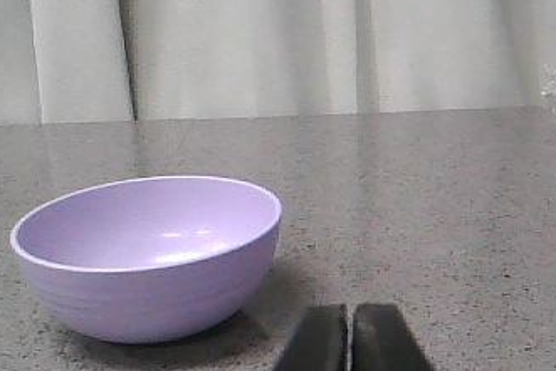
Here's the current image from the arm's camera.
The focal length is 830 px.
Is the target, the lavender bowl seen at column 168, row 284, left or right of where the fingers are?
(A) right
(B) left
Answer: (B) left
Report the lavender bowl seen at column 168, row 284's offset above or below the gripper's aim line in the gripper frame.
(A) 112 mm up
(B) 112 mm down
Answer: (B) 112 mm down
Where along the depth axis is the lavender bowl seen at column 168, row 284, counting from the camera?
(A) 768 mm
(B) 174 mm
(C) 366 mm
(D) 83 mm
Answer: (C) 366 mm
